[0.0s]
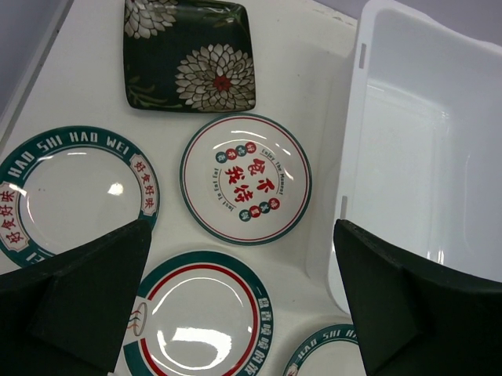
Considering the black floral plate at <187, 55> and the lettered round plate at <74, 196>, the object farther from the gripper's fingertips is the black floral plate.
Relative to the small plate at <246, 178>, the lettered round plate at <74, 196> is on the left in the image.
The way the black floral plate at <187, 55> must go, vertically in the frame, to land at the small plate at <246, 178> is down.
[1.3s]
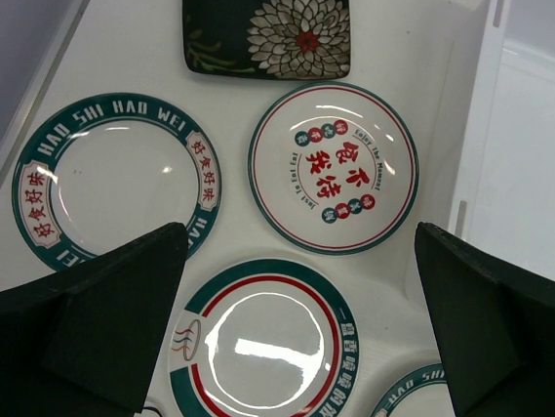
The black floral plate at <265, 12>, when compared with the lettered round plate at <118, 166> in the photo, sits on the right.
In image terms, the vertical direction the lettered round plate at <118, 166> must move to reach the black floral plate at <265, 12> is up.
